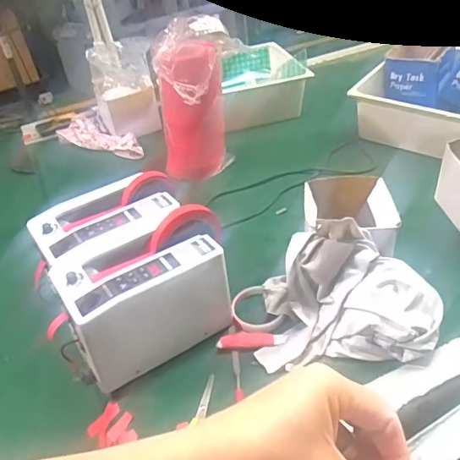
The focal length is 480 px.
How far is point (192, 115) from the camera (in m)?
0.913
